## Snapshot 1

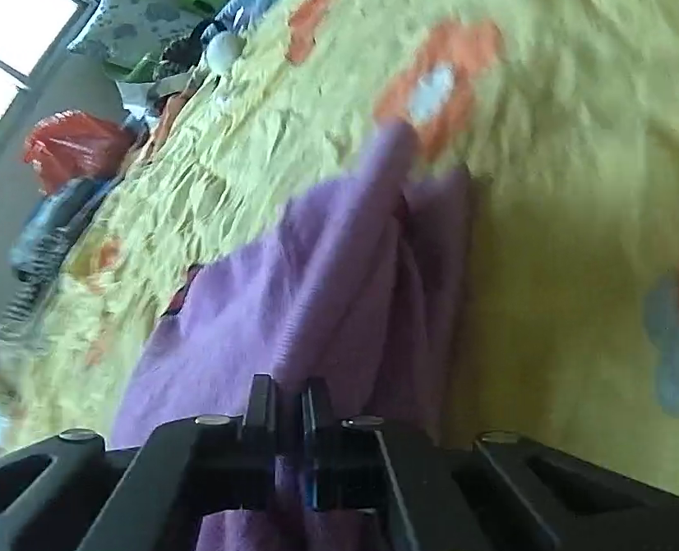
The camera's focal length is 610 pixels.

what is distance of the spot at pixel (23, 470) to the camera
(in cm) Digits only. 7.4
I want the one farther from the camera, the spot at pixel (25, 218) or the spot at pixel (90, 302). spot at pixel (25, 218)
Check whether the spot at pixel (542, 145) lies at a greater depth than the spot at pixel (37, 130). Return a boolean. false
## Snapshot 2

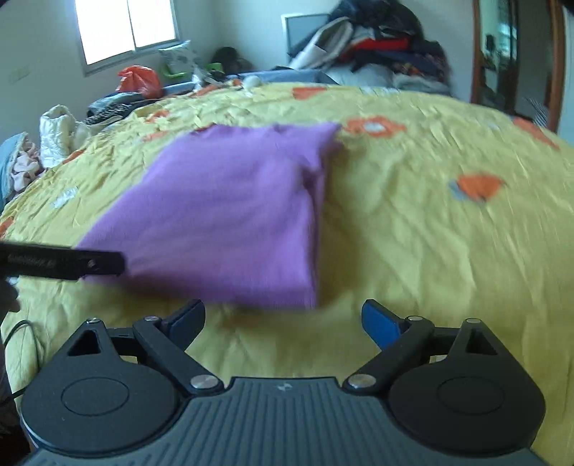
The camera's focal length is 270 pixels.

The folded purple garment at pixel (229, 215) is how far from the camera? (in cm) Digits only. 21.1
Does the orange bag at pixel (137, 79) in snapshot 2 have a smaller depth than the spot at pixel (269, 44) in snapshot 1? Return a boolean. false
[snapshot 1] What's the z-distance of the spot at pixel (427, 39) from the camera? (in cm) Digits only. 32.9
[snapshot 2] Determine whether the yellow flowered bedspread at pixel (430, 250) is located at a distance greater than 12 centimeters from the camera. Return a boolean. true
